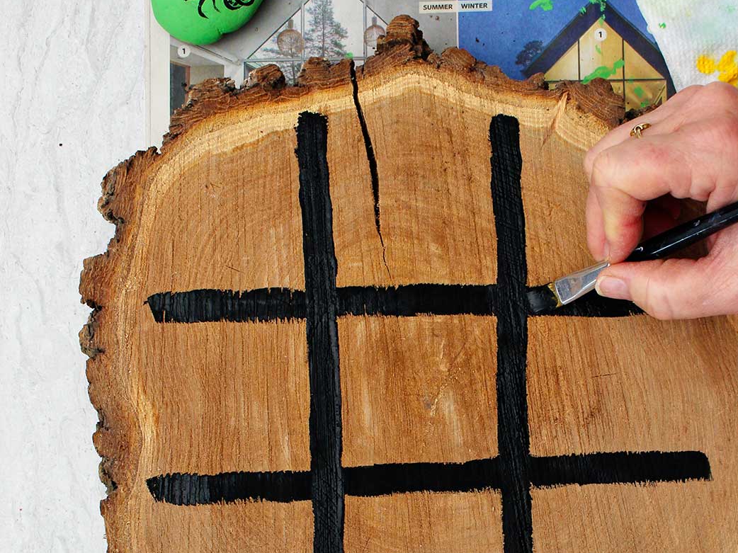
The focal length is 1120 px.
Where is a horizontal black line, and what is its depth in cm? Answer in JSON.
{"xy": [435, 477], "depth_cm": 50.3}
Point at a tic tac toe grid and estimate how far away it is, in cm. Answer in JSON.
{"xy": [411, 476], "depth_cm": 50.4}
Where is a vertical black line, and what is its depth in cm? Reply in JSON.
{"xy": [323, 391], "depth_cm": 50.6}
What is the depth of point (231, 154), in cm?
51.1
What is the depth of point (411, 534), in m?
0.503
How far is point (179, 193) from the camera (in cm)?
50.9
